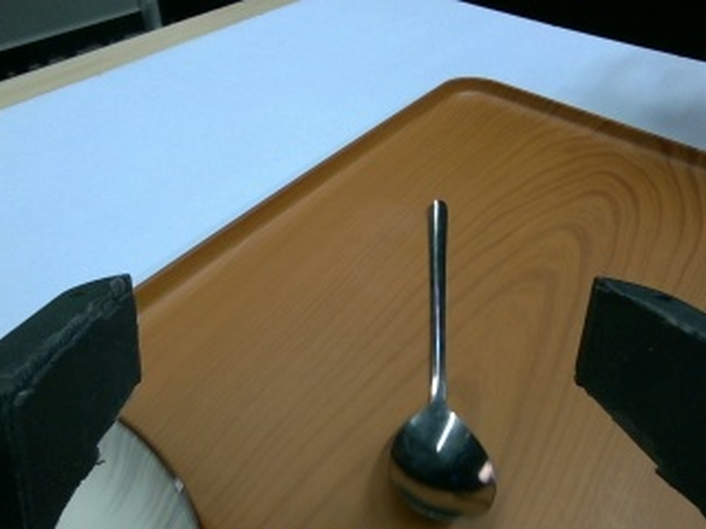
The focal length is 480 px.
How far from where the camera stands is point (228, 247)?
0.250 m

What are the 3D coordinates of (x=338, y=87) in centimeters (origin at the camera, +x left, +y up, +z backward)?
(1.3, 14.9, -40.0)

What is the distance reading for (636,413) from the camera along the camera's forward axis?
8.4 cm

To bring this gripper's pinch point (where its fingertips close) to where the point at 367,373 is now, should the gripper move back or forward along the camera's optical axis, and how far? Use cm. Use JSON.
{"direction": "forward", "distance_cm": 9.3}

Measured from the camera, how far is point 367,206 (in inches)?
11.31

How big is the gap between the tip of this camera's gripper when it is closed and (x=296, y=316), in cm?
11.6

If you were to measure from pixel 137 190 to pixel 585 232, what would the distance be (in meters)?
0.268

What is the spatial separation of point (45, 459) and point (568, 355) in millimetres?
214

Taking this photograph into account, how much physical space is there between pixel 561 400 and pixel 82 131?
34.4 cm

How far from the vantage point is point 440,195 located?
0.984ft

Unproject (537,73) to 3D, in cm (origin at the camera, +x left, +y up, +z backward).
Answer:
(-16.5, 17.3, -44.4)

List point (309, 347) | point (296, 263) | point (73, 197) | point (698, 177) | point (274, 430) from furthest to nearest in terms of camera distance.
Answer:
point (698, 177) > point (73, 197) > point (296, 263) > point (309, 347) > point (274, 430)

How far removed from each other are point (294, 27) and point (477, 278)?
368mm

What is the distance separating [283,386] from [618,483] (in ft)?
0.430

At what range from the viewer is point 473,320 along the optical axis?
23.2 centimetres

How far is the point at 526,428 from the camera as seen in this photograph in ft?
0.641

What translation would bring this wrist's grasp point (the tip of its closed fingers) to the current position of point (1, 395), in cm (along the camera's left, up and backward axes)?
(4.1, -0.9, 6.2)

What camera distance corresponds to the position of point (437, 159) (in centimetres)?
32.8

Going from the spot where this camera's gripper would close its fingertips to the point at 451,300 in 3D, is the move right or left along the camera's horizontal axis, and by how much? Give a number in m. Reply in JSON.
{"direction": "right", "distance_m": 0.046}

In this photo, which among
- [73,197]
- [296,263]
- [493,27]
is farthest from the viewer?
[493,27]

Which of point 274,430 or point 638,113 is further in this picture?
point 638,113

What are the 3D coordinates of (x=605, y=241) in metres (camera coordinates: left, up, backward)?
(-0.142, 0.013, -0.282)

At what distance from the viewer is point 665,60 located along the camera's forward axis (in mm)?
484

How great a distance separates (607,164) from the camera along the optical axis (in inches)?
13.40

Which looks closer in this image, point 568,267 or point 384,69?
point 568,267

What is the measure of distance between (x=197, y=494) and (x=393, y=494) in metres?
0.070

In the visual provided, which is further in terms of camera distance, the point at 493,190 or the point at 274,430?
the point at 493,190
